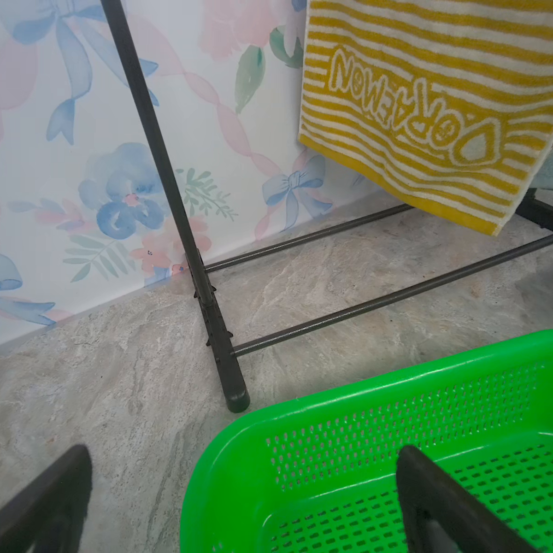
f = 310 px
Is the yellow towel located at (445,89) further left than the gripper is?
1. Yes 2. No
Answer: 2.
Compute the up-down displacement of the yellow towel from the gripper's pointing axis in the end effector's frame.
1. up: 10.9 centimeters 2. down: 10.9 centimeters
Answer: 1.
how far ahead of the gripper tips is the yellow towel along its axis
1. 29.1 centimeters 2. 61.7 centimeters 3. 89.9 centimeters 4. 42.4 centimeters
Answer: 1.
